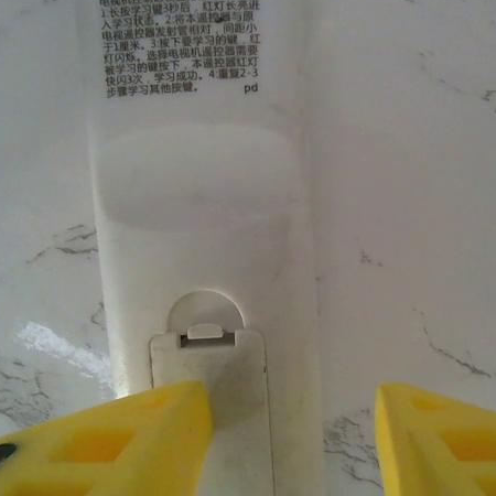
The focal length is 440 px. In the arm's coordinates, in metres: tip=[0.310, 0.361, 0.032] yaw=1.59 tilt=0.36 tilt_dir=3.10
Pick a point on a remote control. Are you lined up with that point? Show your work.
Remote control: pixel (198, 186)
Going straight down, the gripper lands at: (289, 399)
Gap right in the picture: about -0.018 m
Gap up in the picture: about 0.046 m
Picture right, in the arm's axes = (cos(yaw), sin(yaw)) = (cos(1.59), sin(1.59)) = (-0.019, 1.000)
Picture up, in the arm's axes = (-sin(yaw), cos(yaw)) = (-1.000, -0.019)
Move = gap right * picture right + gap up * picture up = -0.018 * (-0.019, 1.000) + 0.046 * (-1.000, -0.019) = (-0.046, -0.019) m
Goal = tip + move = (0.310, 0.361) + (-0.046, -0.019) = (0.264, 0.342) m
Distance to move = sqrt((-0.046)^2 + (-0.019)^2) = 0.050 m
Lined up (within 0.02 m)? 0.050 >= 0.02, so no
